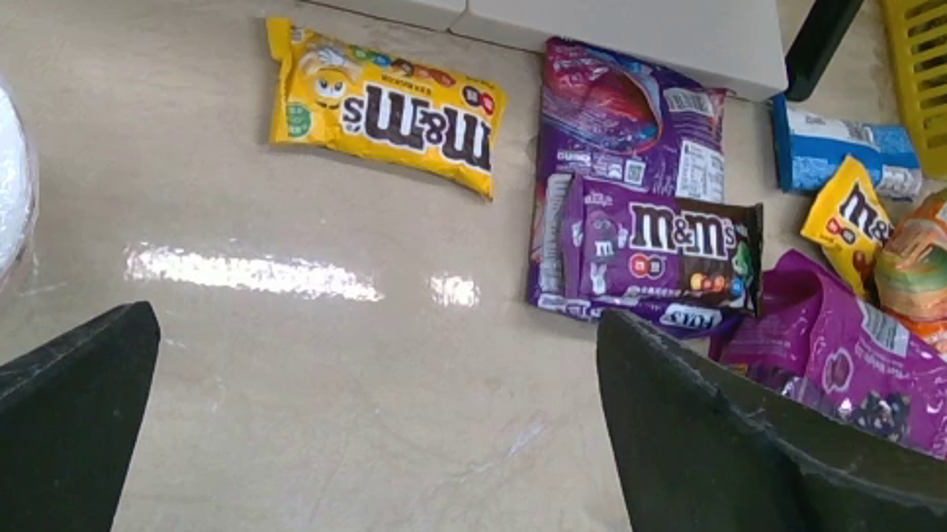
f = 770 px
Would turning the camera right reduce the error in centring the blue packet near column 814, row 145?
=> yes
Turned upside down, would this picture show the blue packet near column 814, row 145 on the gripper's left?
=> yes
